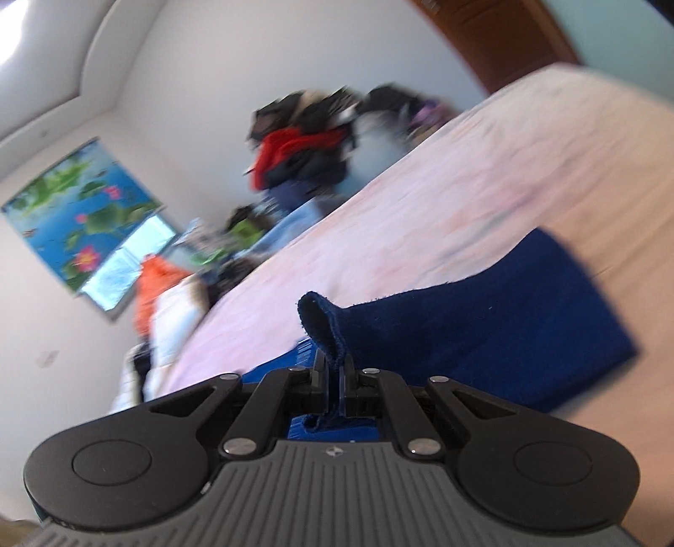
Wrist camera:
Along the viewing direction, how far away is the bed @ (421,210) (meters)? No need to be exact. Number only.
0.4

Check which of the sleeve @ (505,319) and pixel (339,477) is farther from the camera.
sleeve @ (505,319)

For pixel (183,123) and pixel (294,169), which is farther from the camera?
pixel (183,123)

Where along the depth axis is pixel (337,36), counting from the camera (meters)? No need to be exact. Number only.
1.7

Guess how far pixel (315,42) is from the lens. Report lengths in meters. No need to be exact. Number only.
1.8

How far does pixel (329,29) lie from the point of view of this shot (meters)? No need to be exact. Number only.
1.7

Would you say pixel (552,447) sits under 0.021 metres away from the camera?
No

